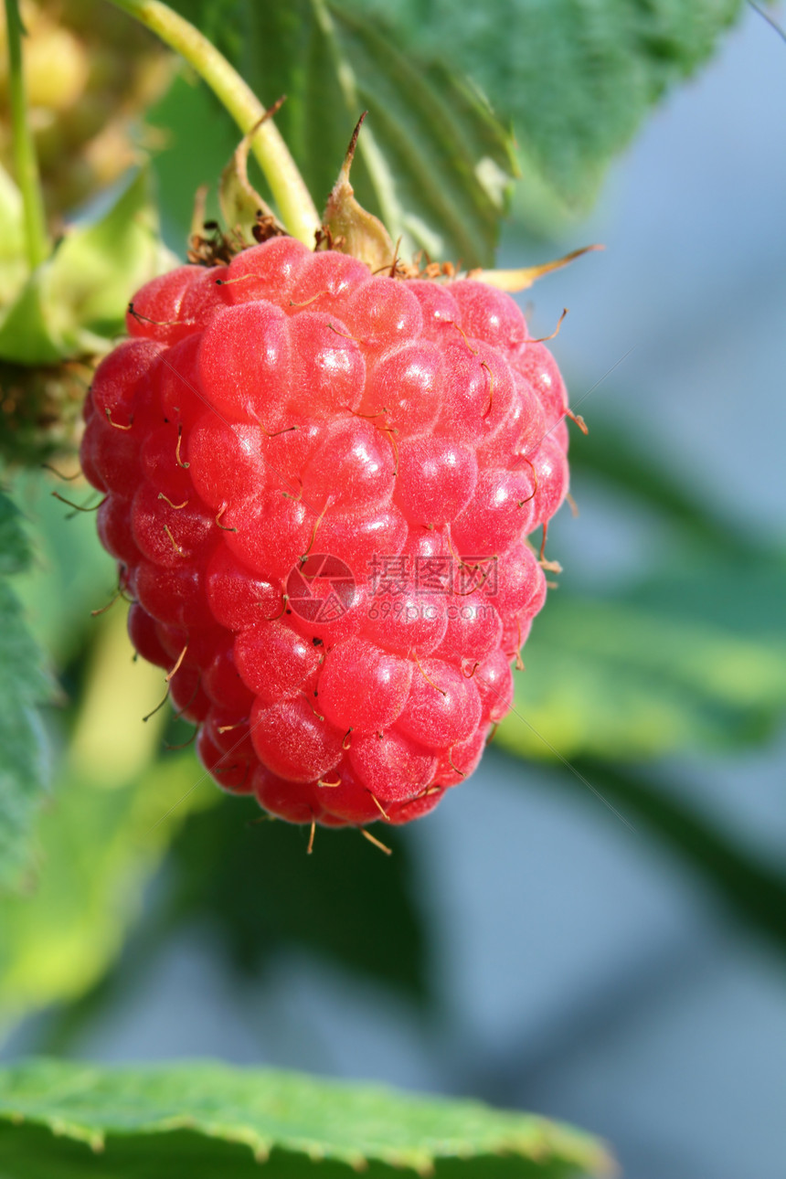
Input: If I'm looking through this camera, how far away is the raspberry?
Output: 64 mm
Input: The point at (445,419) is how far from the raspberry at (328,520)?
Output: 7 mm
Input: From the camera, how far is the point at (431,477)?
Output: 65 mm
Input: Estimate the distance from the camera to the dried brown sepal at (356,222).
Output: 68 mm
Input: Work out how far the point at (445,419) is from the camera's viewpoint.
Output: 66 mm
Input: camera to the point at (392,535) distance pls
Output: 64 mm
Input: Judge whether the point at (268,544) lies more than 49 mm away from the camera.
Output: yes
